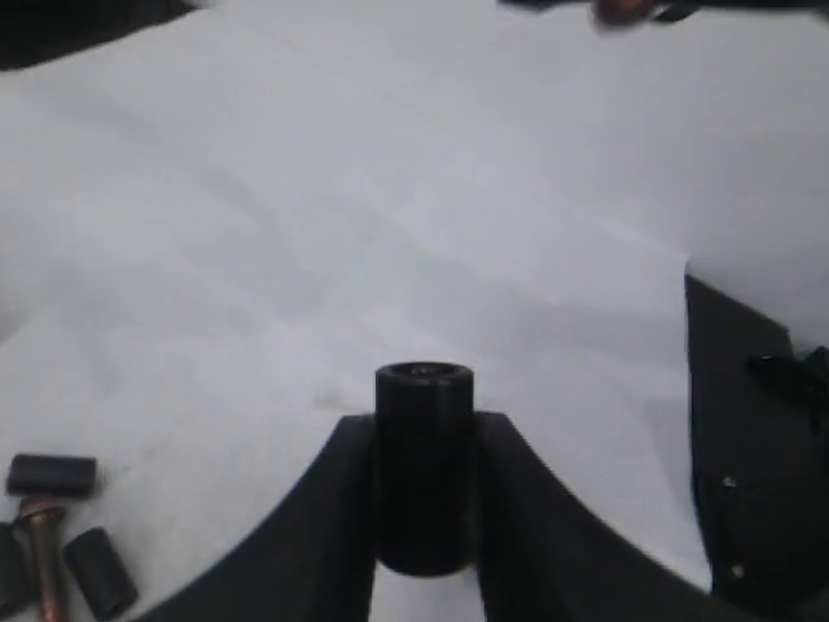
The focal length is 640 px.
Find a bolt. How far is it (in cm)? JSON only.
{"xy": [45, 556], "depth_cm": 26.4}
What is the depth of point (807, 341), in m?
0.670
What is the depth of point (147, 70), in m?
0.573
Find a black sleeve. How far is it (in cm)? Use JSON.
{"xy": [425, 493], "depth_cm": 10.4}
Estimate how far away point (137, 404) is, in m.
0.338
